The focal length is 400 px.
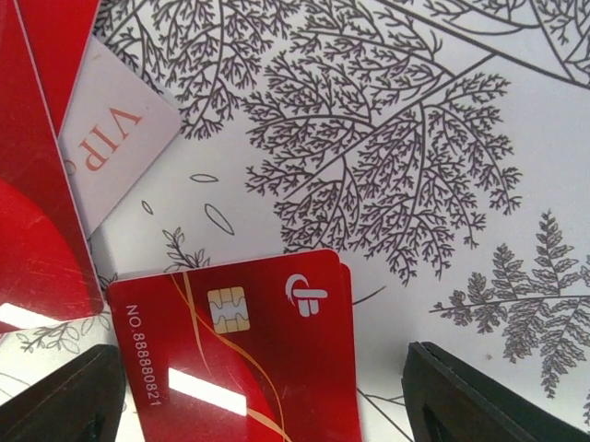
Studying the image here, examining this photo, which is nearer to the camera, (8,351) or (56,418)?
(56,418)

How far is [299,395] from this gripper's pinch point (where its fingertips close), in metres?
0.012

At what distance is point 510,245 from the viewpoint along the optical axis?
9.5 cm

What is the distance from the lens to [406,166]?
8.9 centimetres

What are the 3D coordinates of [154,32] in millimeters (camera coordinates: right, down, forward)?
(-29, -39, 79)

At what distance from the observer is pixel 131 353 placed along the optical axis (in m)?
0.091

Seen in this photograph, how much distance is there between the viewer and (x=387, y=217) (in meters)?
0.091

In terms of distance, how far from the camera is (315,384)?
97mm

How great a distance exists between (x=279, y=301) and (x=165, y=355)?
0.031m

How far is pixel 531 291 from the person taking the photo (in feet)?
0.322

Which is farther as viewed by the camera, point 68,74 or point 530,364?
point 530,364

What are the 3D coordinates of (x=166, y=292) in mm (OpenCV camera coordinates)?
(-30, 16, 89)

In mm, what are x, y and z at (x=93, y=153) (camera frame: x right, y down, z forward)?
(-43, -15, 81)

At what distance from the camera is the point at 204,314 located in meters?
0.091

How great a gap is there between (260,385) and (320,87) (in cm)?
7.1

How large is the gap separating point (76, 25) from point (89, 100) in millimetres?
15

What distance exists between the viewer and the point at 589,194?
0.309ft

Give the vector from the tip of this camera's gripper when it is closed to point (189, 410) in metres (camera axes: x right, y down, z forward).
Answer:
(-0.020, 0.013, 0.001)

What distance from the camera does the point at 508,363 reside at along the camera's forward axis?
0.102m

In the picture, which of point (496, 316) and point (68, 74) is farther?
point (496, 316)

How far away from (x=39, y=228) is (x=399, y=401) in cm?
9.5

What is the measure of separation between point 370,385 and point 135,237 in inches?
2.66

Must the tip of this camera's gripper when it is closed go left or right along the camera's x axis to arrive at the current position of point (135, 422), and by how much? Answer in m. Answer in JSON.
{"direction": "left", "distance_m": 0.034}

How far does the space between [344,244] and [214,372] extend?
0.044 metres
